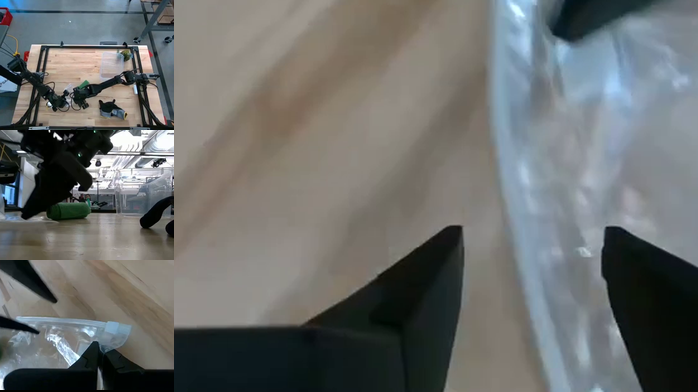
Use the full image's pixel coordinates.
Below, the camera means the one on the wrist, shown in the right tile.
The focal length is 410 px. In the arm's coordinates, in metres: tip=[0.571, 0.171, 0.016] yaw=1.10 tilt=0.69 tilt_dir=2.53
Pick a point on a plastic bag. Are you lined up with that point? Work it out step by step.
Plastic bag: at (692, 172)
Going straight down, the gripper lands at: (524, 250)
Offset right in the picture ≈ 0.060 m
Offset up in the picture ≈ 0.028 m
Picture right, in the arm's axes = (cos(yaw), sin(yaw)) = (cos(1.10), sin(1.10)) = (0.454, 0.891)
Picture up, in the arm's axes = (-sin(yaw), cos(yaw)) = (-0.891, 0.454)
Move = offset right · picture right + offset up · picture up = 0.060 · (0.454, 0.891) + 0.028 · (-0.891, 0.454) = (0.002, 0.066) m
New position = tip + move = (0.571, 0.171) + (0.002, 0.066) = (0.573, 0.237) m
Distance to move = √(0.002² + 0.066²) = 0.066 m
Lined up (within 0.02 m)? 0.066 ≥ 0.02, so no
